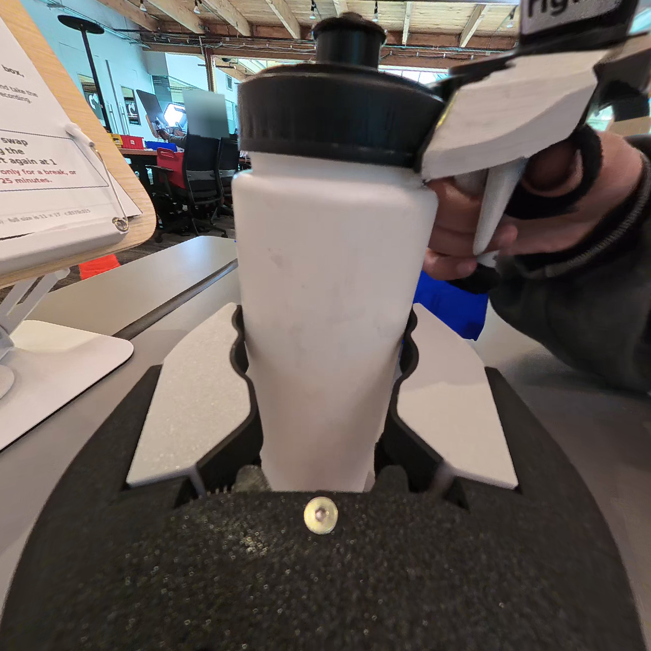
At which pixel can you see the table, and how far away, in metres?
(139, 277), 0.447 metres

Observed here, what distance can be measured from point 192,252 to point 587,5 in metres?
0.599

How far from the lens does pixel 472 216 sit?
0.148m

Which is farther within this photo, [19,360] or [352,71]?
[19,360]

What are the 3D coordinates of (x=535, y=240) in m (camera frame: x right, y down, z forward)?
(0.140, -0.057, 0.181)

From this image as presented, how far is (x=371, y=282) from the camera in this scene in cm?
8.4

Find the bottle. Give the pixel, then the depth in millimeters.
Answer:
(331, 299), 84 millimeters

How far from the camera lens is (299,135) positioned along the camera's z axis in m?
0.067

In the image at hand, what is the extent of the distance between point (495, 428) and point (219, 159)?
10.954 feet

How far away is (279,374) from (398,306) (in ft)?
0.166

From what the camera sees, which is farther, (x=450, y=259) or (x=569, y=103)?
(x=450, y=259)

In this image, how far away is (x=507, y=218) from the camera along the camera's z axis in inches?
6.30

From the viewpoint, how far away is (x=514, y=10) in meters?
4.417

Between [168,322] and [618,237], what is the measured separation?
1.402 feet

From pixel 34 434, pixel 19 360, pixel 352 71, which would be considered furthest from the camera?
pixel 19 360

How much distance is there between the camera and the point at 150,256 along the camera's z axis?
53.1 centimetres

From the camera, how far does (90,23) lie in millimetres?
2846

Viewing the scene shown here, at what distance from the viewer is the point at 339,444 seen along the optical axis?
0.118 m

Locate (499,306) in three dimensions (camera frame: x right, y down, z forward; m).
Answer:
(0.172, -0.019, 0.270)
